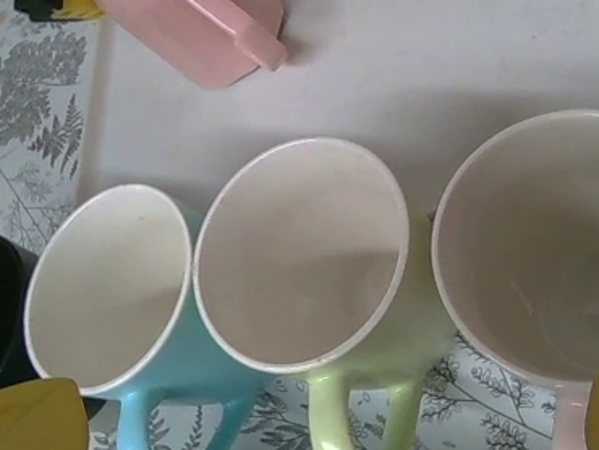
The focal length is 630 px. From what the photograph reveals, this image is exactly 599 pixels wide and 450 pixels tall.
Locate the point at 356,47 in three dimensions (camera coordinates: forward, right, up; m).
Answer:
(0.363, 0.034, 0.104)

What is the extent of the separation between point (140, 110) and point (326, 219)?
22.2 centimetres

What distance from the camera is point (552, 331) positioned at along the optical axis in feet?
0.83

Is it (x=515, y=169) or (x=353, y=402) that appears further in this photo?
(x=353, y=402)

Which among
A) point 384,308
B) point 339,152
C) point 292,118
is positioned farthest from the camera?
point 292,118

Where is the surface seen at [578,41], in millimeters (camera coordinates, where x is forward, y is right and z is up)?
(297, 138, 90)

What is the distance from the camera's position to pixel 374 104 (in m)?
0.34

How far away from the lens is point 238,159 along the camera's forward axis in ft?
1.23

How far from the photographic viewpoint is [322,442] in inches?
7.80

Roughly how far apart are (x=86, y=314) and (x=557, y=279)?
7.93 inches

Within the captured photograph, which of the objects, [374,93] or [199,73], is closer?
[374,93]

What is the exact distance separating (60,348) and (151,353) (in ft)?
0.19

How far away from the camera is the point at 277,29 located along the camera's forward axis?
0.39 meters

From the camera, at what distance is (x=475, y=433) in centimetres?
26.5

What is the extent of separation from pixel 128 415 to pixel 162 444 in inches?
4.33

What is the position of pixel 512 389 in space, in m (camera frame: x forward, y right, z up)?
(0.264, 0.088, -0.067)

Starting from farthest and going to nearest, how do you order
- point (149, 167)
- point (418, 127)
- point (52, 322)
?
point (149, 167) → point (418, 127) → point (52, 322)

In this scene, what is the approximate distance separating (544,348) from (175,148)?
0.836ft

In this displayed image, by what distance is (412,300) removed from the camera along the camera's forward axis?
203 mm

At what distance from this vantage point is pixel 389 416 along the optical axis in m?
0.25

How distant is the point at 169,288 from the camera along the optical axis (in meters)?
0.32

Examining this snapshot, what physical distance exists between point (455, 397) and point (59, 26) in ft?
1.46
